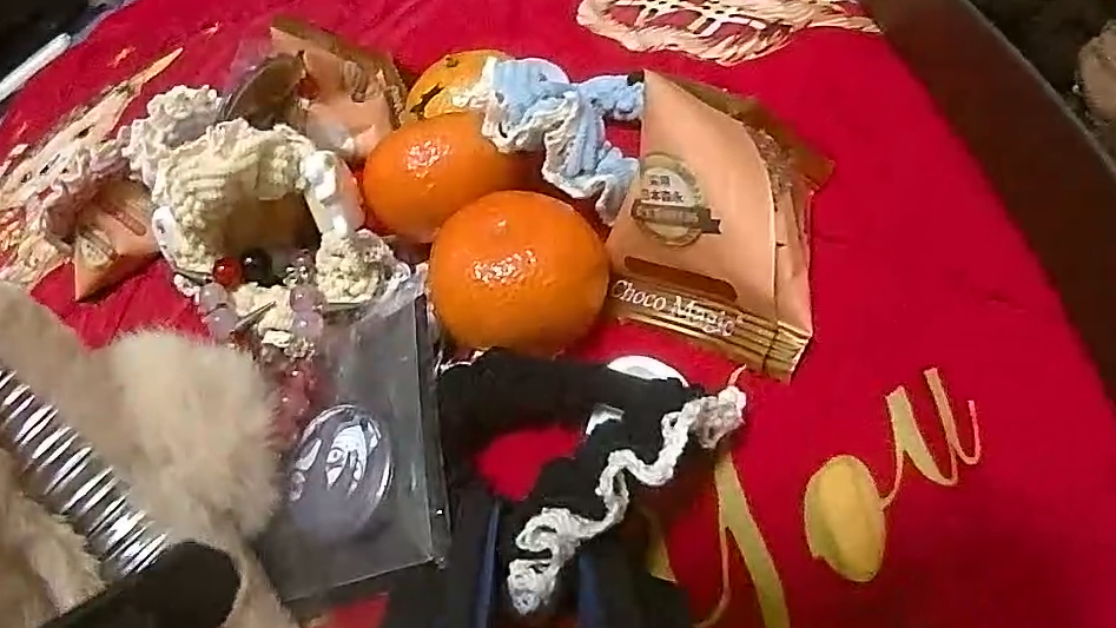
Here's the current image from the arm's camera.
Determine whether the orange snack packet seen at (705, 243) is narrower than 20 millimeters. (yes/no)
No.

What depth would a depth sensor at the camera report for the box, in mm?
Approximately 104 millimeters.

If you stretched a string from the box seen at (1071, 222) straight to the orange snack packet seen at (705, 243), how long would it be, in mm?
Approximately 72 millimeters.

